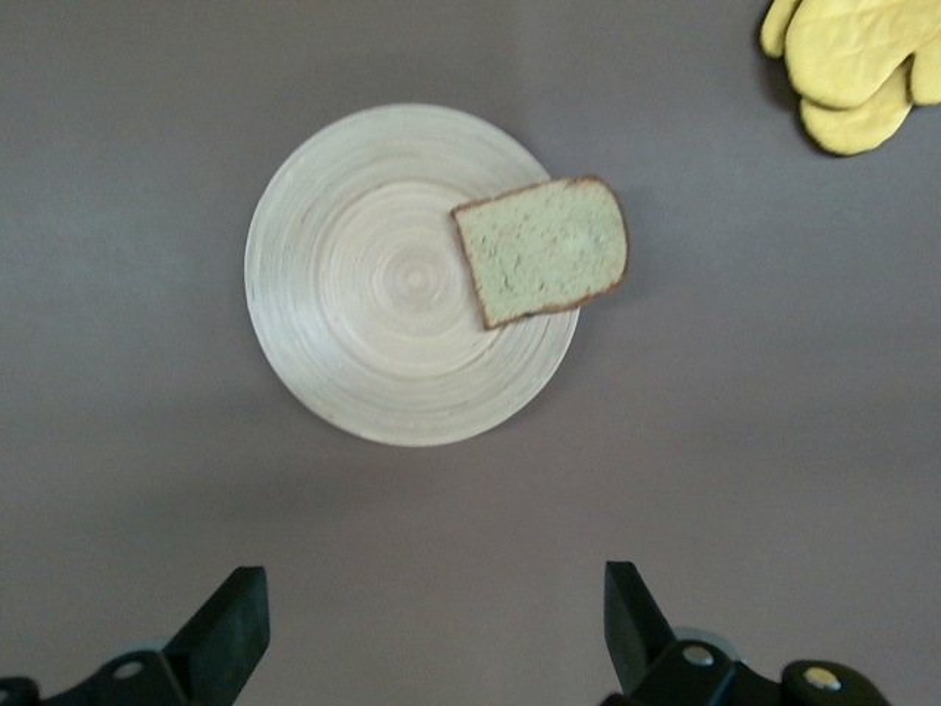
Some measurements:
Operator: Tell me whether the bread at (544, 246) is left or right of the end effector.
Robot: Right, no doubt.
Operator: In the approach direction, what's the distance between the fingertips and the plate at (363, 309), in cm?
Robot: The plate at (363, 309) is 38.7cm ahead.
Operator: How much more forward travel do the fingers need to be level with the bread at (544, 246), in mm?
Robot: About 346mm, forward only.
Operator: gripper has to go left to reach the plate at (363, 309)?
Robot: yes
